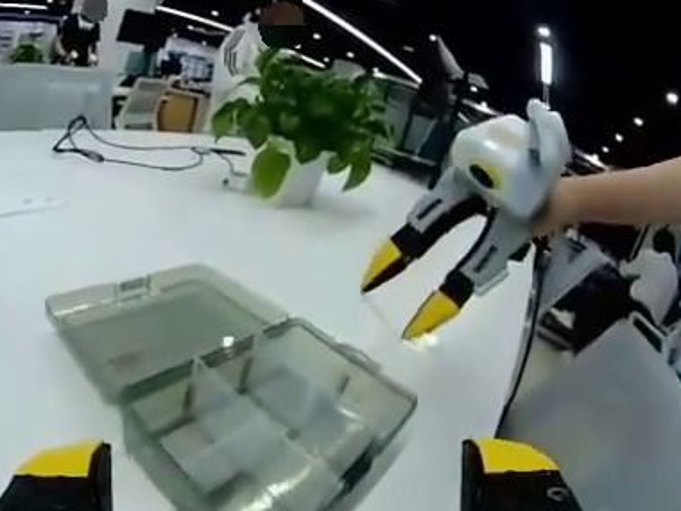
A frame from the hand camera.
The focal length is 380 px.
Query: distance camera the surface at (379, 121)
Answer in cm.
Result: 70.3
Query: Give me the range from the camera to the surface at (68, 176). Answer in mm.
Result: 516
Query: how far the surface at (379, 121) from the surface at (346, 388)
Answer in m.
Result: 0.566
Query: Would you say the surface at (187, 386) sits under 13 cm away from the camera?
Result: No.
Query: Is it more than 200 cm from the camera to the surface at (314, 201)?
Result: No.
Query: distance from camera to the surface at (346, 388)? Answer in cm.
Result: 27.2
